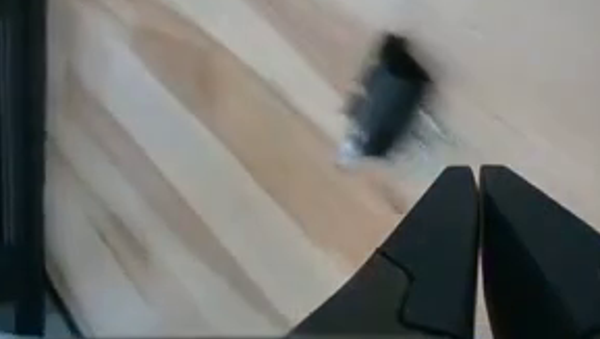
measured distance the point at (102,200) to the point at (252,302) (millimeters):
154
the point at (449,279)–the point at (40,217) distance (millimeters):
490
the point at (472,290) depth estimate (millimeters):
67
closer one (the point at (102,200), the point at (59,285)):
point at (102,200)
the point at (449,279)-to-point at (40,217) depth gap (millimeters):
450
depth at the point at (449,107) (millimeters):
184
the point at (252,302) depth (from camera) (millimeters):
303
